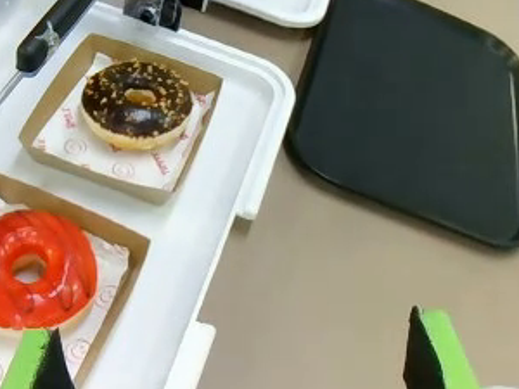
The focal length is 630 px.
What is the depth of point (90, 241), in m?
0.44
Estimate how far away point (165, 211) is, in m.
0.49
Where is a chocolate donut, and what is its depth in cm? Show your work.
Position in the image: (137, 102)
Endpoints: (84, 94), (187, 117)
Span in the image = sqrt((187 - 84)^2 + (117 - 94)^2) = 106 px
Actual span ≈ 8.7 cm
Depth = focal length * actual span / span in the image = 630 * 8.7 / 106 = 51.7 cm
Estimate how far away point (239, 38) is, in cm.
64.6
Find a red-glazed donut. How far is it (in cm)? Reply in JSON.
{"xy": [21, 239], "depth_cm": 40.5}
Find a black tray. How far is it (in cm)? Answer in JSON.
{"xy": [409, 118], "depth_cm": 61.4}
